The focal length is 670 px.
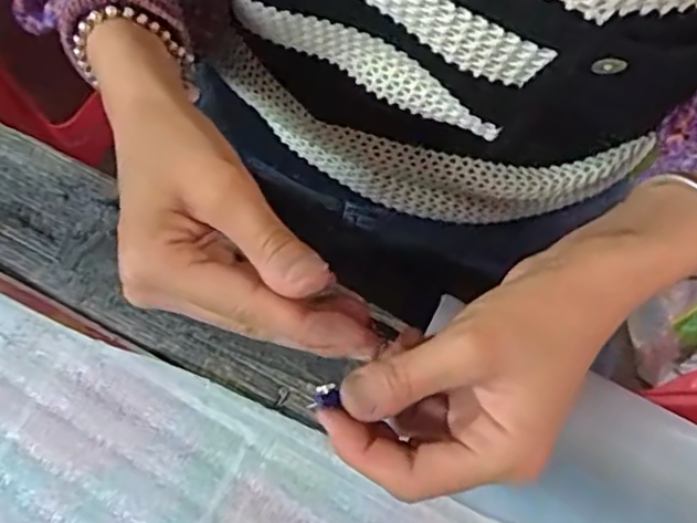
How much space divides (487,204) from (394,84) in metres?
0.10

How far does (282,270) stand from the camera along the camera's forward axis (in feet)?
0.79

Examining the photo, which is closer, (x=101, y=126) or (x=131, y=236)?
(x=131, y=236)

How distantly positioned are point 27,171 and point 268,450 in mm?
203

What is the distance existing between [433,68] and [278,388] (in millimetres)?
178

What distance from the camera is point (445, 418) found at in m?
0.29

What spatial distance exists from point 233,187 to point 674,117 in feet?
0.78

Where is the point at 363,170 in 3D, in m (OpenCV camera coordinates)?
(0.009, -0.055, 0.402)

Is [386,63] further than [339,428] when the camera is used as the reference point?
Yes

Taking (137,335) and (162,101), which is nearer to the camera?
(162,101)

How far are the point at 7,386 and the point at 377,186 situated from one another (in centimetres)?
23.1

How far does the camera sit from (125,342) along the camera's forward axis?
0.34 m

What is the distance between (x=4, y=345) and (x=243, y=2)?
21.2cm

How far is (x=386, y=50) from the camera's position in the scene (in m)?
0.34

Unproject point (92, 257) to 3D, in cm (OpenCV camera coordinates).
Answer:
(-13.1, -0.2, 33.7)

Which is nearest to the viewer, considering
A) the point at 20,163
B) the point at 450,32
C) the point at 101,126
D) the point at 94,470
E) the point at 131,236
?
the point at 131,236

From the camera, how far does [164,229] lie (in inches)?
9.60

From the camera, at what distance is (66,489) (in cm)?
32.3

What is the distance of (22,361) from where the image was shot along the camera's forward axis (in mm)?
336

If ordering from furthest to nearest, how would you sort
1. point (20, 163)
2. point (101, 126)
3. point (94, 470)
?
point (101, 126), point (20, 163), point (94, 470)

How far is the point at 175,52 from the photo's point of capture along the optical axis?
30.9 centimetres

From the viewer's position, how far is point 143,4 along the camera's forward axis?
0.29 metres

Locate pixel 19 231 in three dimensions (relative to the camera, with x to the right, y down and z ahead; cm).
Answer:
(-17.9, -1.6, 35.8)
